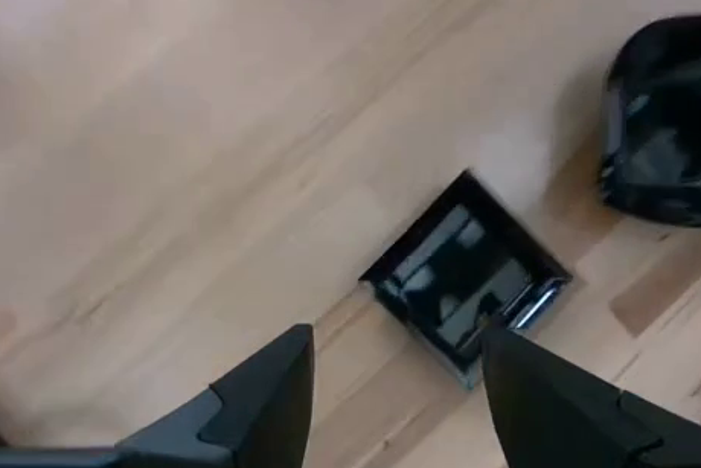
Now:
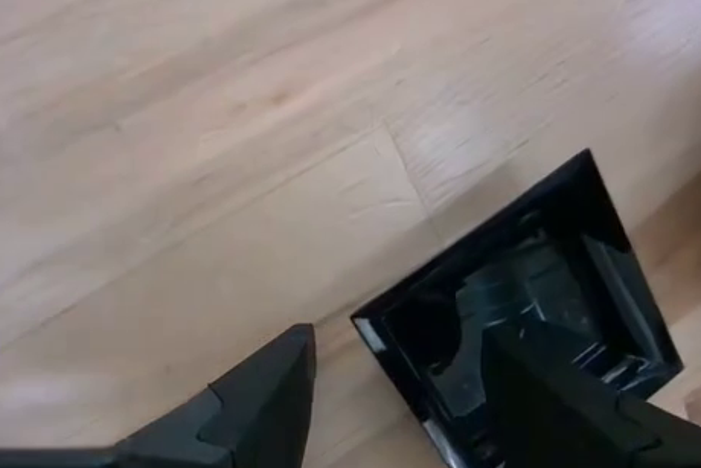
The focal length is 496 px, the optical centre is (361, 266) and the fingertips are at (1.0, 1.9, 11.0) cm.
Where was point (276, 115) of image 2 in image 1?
[304, 192]
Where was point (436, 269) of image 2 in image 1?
[404, 242]
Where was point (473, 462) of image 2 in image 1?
[462, 365]
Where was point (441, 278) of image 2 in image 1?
[409, 246]
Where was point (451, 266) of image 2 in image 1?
[415, 239]
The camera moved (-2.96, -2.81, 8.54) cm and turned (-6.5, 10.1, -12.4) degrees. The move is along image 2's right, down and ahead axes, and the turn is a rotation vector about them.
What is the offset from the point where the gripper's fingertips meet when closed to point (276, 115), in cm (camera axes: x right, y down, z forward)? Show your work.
In image 1: (304, 192)
Lens distortion: small
Corrected for the turn = (304, 192) rotated by (6.5, -10.1, 12.4) degrees = (235, 109)
Disparity in x = 235 - 276 = -41 px
Pixels from centre = 235 - 361 = -126 px
Depth = (focal length * move right - pixels from centre * move ahead) / disparity = (496 * (-2.96) - (-126) * 8.54) / (-41) = (-1468.16 - (-1076.04)) / (-41) = -392.12 / (-41) = 9.6 cm
Right of the camera = (x - centre x) * depth / focal length = (276 - 361) * 9.6 / 496 = -1.6 cm
Down from the camera = (y - centre y) * depth / focal length = (115 - 266) * 9.6 / 496 = -2.9 cm
Offset = (right, down, depth) - fingertips = (-1.6, -2.9, 9.6) - (1.0, 1.9, 11.0) = (-2.6, -4.8, -1.4) cm
Would the fingertips close on that exact spot? no
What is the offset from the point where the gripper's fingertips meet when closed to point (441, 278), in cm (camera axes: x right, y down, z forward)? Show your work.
In image 1: (409, 246)
Lens distortion: small
Corrected for the turn = (409, 246) rotated by (6.5, -10.1, 12.4) degrees = (331, 191)
Disparity in x = 331 - 441 = -110 px
Pixels from centre = 331 - 361 = -30 px
Depth = (focal length * move right - pixels from centre * move ahead) / disparity = (496 * (-2.96) - (-30) * 8.54) / (-110) = (-1468.16 - (-256.2)) / (-110) = -1211.96 / (-110) = 11.0 cm
Right of the camera = (x - centre x) * depth / focal length = (441 - 361) * 11.0 / 496 = 1.8 cm
Down from the camera = (y - centre y) * depth / focal length = (278 - 266) * 11.0 / 496 = 0.3 cm
Offset = (right, down, depth) - fingertips = (1.8, 0.3, 11.0) - (1.0, 1.9, 11.0) = (0.8, -1.6, 0.0) cm
Would the fingertips close on that exact spot? maybe
